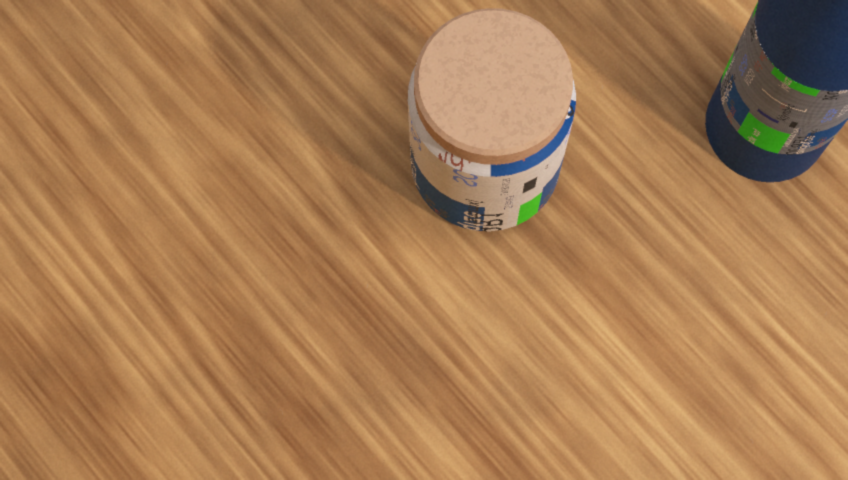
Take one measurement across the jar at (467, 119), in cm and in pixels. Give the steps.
Real size ~ 7.0 cm
Edges: (409, 119), (572, 119)
Size in the image = 572 - 409 = 163 px
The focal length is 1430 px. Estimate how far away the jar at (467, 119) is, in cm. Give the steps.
Distance from the camera = focal length * real size / size in the image = 1430 * 7.0 / 163 = 61.4 cm
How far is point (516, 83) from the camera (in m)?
0.596
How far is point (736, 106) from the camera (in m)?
0.644
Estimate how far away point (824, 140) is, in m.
0.647
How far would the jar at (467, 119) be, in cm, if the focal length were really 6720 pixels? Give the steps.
Distance from the camera = focal length * real size / size in the image = 6720 * 7.0 / 163 = 288.6 cm
